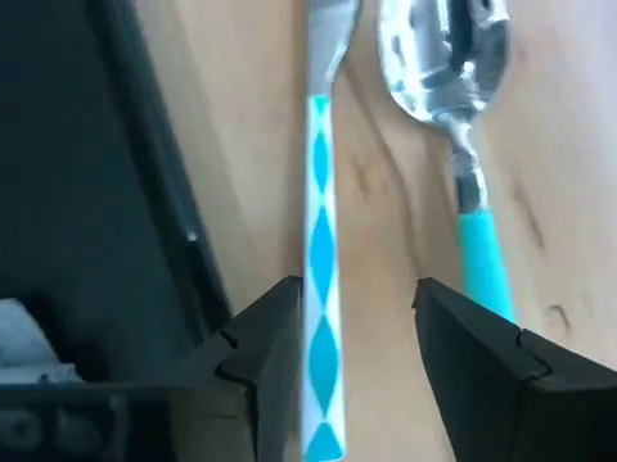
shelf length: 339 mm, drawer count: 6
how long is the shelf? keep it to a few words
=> 339 mm
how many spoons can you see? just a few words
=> just one spoon
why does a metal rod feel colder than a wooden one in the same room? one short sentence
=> metal conducts heat away from your hand faster than wood does.
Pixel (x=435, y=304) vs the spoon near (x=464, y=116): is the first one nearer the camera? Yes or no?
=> Yes.
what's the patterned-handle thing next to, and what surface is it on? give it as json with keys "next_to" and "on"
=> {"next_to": "spoon", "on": "wooden surface"}
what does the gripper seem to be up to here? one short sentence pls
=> it seems to be reaching to pick up cutlery from a wooden surface.
